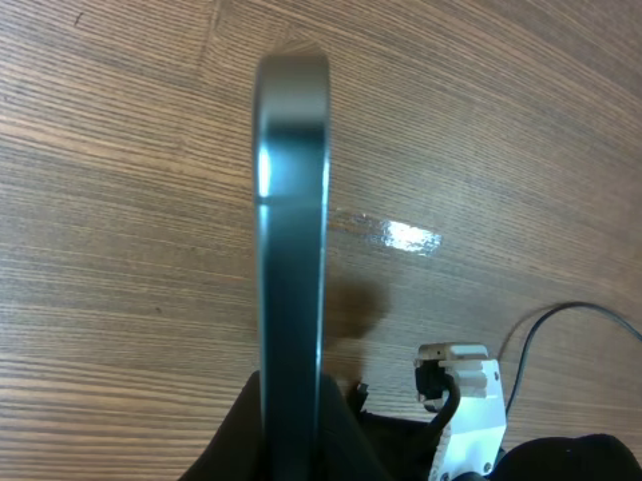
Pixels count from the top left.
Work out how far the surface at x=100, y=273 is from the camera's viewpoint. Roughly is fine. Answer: ~0.24 meters
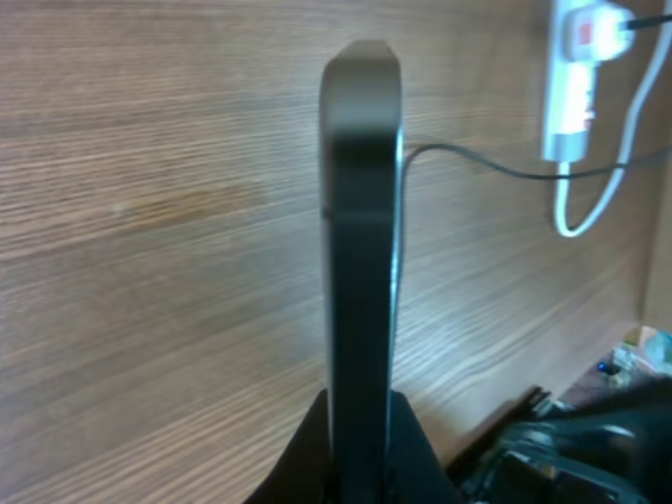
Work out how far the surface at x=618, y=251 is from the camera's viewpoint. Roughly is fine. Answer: ~0.67 meters
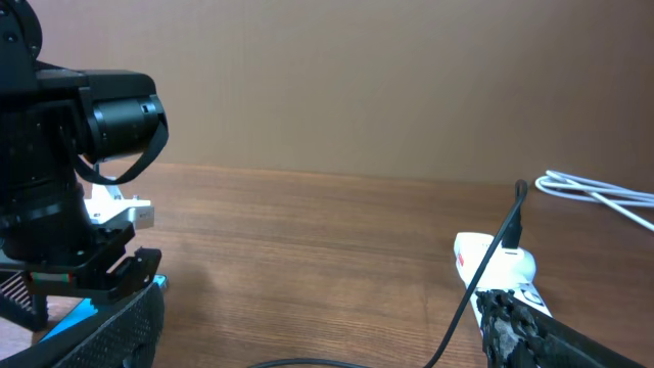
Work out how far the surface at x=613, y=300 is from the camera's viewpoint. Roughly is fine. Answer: ~0.36 meters
